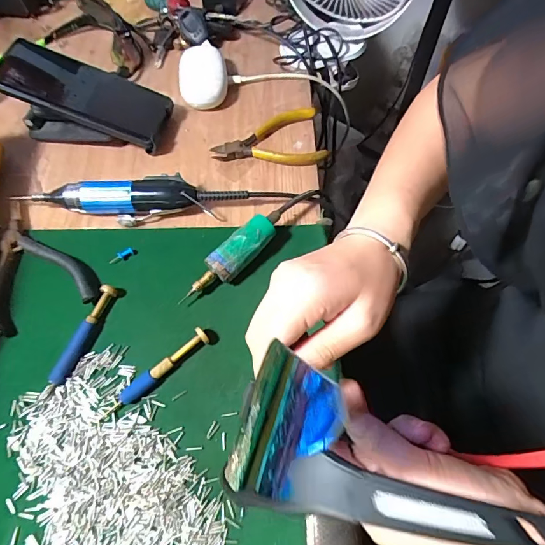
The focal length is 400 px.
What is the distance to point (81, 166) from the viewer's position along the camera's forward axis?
1.429 ft

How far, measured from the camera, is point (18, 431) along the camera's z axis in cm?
29.6

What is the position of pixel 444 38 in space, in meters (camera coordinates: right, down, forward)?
(0.480, -0.651, 1.100)

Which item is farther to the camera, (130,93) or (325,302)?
(130,93)

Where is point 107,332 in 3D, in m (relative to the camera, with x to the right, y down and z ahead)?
(-0.139, 0.051, 0.334)

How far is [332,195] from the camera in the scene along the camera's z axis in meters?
0.85

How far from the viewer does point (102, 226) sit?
0.40 meters

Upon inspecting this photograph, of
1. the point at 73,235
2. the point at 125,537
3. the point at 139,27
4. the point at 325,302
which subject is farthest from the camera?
the point at 139,27

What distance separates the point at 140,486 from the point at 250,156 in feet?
1.05

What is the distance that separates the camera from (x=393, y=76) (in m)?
1.34

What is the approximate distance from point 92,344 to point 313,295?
21.6 centimetres

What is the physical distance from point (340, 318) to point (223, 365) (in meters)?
0.14

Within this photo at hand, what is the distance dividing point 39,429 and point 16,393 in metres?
0.04

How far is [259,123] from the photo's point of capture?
45.7 centimetres

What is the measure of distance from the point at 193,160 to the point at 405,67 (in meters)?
1.20

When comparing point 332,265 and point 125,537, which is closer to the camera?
point 332,265

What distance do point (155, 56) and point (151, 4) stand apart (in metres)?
0.11

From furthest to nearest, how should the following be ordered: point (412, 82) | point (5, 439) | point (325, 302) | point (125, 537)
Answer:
1. point (412, 82)
2. point (5, 439)
3. point (125, 537)
4. point (325, 302)

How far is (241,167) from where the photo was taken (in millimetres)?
423

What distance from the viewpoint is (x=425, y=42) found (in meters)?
1.01

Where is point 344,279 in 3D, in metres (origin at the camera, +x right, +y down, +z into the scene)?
(0.039, 0.004, 0.211)

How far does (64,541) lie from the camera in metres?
0.26

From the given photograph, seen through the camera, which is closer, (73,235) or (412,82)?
(73,235)
